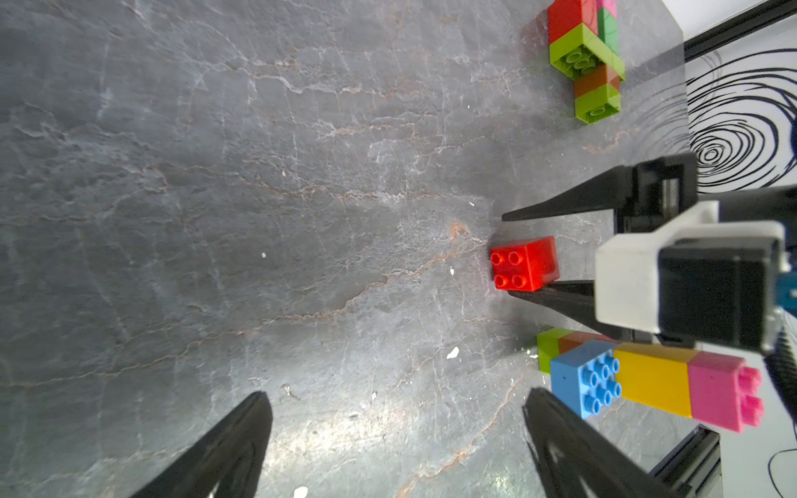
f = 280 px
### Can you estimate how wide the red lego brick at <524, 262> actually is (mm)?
Roughly 48 mm.

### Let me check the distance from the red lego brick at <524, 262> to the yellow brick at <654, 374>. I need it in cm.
Roughly 10.3 cm.

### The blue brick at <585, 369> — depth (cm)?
Roughly 18.0 cm.

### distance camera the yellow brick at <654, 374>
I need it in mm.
Roughly 180 mm.

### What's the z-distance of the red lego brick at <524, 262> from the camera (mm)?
Roughly 200 mm.

